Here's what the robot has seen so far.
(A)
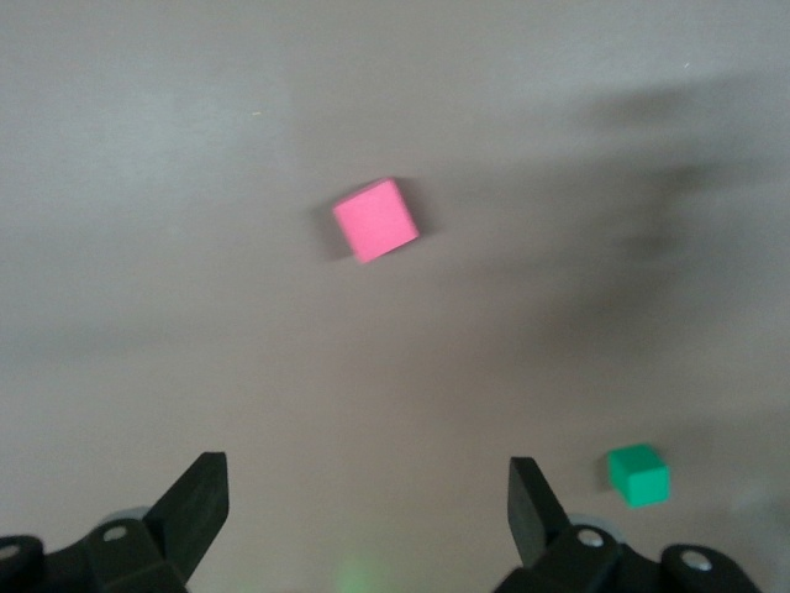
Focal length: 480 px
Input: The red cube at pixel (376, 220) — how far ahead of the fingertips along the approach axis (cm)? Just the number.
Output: 29.2
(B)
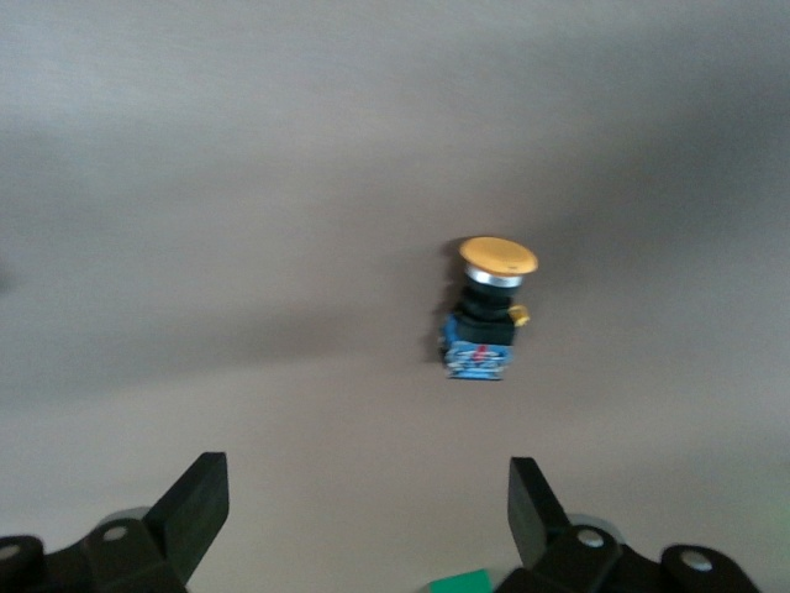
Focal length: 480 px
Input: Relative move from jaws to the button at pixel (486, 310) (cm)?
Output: right 5.7, up 4.9, forward 9.5
